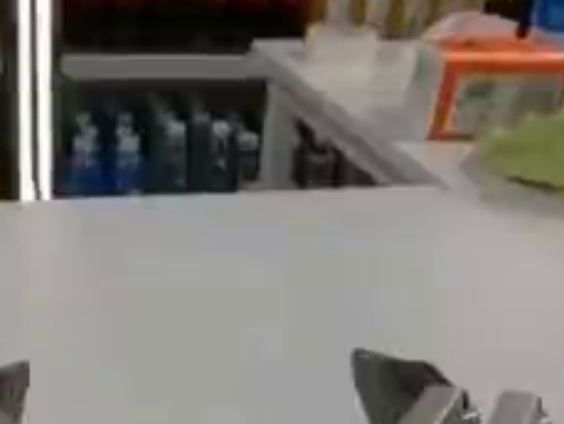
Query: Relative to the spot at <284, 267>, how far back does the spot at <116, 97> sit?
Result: ~97.9 cm
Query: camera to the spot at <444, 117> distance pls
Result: ~86.1 cm
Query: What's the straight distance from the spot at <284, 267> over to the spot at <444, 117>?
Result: ~36.9 cm
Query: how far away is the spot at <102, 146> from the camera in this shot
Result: ~141.7 cm
